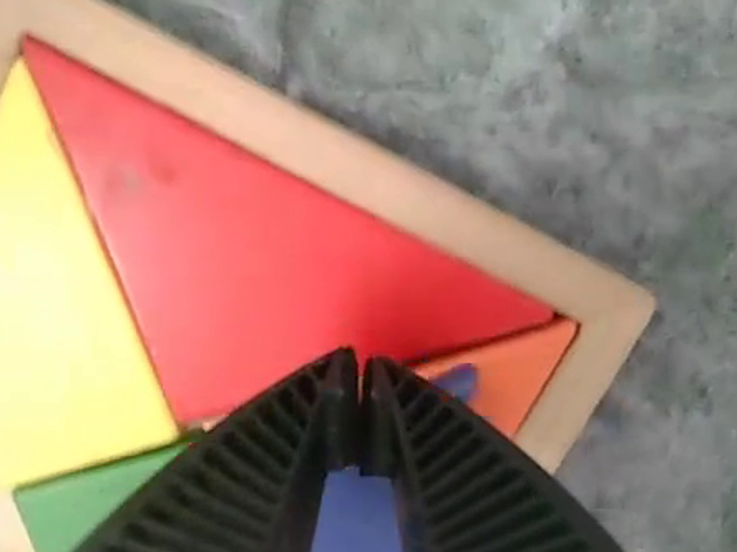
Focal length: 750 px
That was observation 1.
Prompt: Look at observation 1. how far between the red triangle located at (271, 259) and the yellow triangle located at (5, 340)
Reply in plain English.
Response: The Euclidean distance from the red triangle located at (271, 259) to the yellow triangle located at (5, 340) measures 5 cm.

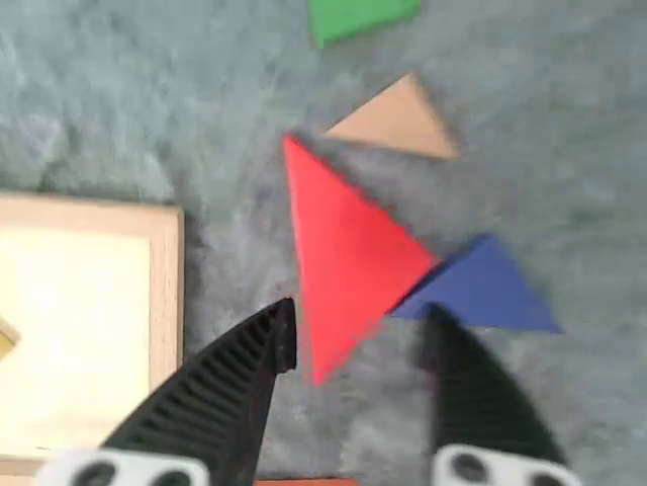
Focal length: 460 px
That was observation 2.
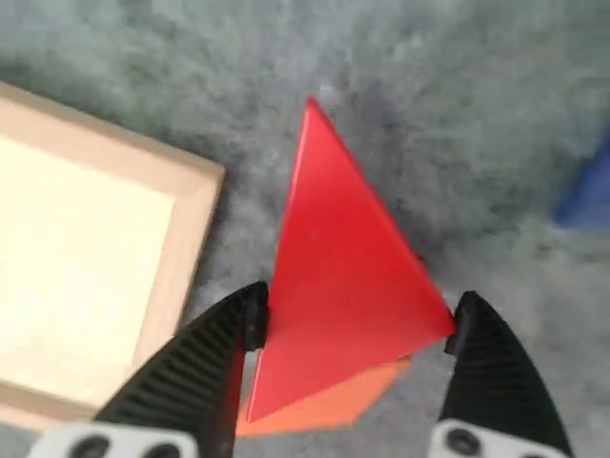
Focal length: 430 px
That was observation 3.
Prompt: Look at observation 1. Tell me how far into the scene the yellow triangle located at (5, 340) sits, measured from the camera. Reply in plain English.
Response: As far as I can tell, the yellow triangle located at (5, 340) is 13 cm from the camera.

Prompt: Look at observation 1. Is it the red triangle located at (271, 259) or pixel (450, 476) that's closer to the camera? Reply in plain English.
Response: Looking at the red triangle located at (271, 259) and pixel (450, 476), the camera sits closer to pixel (450, 476).

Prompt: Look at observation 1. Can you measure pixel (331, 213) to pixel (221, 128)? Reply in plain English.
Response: The segment joining pixel (331, 213) and pixel (221, 128) has a length of 2 cm.

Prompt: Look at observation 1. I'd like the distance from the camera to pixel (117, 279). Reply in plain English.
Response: Looking through the camera, pixel (117, 279) is about 13 cm away.

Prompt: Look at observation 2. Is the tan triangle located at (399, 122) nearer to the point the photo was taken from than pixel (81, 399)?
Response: yes

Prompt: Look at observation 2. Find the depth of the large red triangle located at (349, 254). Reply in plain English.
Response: The z-distance from the camera to the large red triangle located at (349, 254) is 17 cm.

